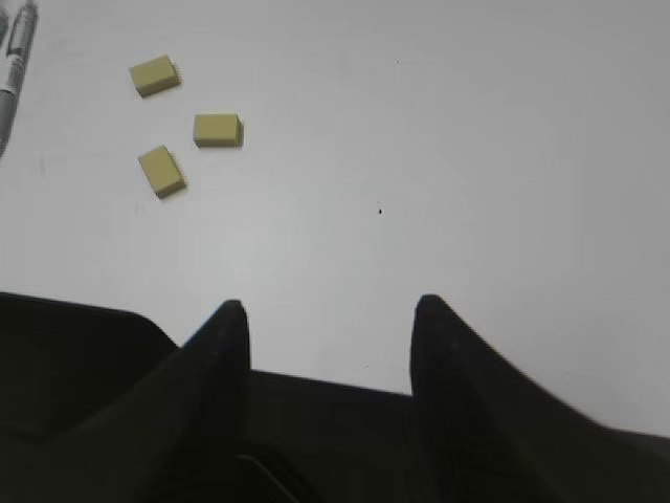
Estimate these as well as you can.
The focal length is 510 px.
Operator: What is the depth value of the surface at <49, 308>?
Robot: 33.8cm
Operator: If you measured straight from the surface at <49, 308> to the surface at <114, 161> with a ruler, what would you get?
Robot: 10.9cm
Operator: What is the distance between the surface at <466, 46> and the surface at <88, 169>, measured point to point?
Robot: 29.3cm
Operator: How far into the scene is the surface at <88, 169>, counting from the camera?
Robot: 37.1cm
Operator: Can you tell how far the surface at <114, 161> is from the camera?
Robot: 37.2cm
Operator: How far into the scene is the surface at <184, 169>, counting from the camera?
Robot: 36.7cm
